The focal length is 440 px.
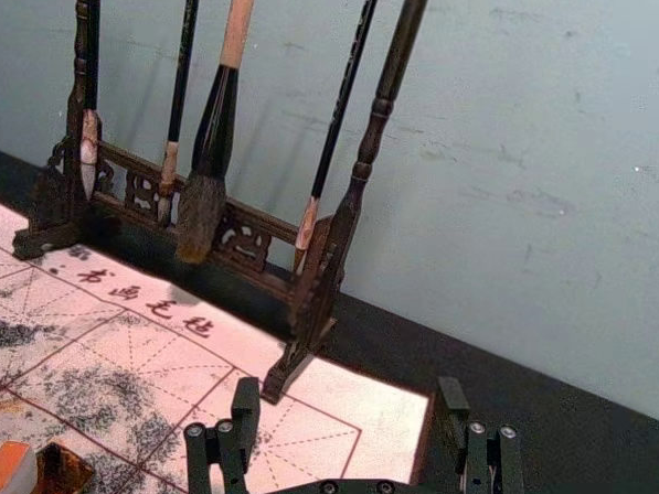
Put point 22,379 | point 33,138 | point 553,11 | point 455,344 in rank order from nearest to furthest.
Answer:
point 22,379
point 553,11
point 455,344
point 33,138

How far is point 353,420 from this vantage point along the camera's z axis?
30.1cm

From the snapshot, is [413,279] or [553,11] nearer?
[553,11]

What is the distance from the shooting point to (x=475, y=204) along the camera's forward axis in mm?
396

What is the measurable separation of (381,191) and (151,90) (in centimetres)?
27.0

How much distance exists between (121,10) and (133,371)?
0.374 metres

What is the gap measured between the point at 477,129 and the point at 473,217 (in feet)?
0.257

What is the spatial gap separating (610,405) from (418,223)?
245 millimetres

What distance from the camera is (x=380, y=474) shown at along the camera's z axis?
0.874 ft

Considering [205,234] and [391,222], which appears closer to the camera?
[205,234]

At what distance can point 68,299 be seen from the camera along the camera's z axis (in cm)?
33.7

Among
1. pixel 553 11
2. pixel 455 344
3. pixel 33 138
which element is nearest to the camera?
pixel 553 11

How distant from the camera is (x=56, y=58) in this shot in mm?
491

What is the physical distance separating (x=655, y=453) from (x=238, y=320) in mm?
361

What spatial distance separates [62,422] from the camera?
24.3 cm

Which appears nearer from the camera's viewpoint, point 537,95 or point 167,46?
point 537,95

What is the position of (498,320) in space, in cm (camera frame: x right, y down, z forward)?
(16.3, 7.1, 41.9)

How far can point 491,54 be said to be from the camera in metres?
0.356

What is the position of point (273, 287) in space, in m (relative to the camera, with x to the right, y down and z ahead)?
(-0.043, 0.031, 0.329)

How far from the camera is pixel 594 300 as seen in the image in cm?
38.6

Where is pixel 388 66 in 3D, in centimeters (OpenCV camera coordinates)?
(3.4, -10.4, 25.1)

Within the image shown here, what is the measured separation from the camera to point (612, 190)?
35.7 cm

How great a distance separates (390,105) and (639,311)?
0.299 m
